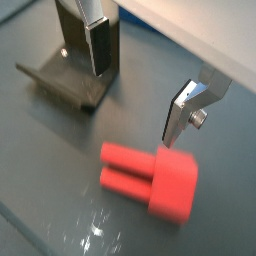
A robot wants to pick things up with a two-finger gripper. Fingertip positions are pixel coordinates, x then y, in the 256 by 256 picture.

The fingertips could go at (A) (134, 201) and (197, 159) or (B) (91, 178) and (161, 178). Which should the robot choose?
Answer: A

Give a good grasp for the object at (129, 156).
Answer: [[141, 223], [170, 139]]

